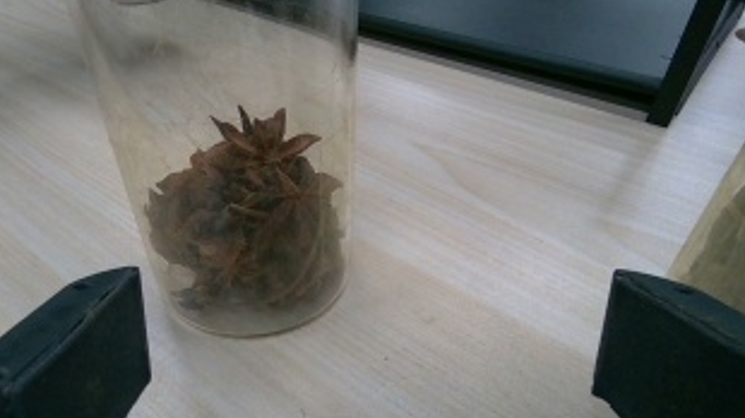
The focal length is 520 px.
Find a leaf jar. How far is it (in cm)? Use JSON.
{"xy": [222, 44], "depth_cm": 10.5}
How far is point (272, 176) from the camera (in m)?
0.126
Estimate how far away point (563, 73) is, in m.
0.273
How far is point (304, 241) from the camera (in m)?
0.141
